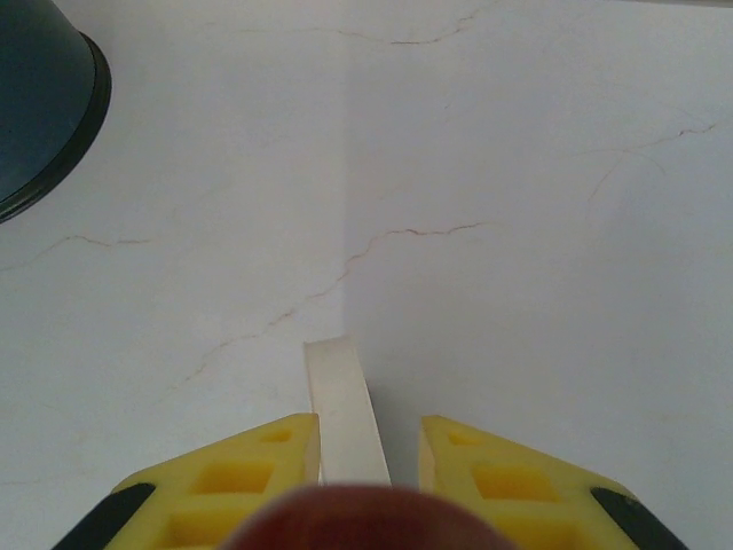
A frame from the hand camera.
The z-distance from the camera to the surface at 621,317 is 25 centimeters.
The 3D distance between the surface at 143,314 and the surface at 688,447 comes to 33 centimeters.
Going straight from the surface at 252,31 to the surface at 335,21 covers 7 centimeters.
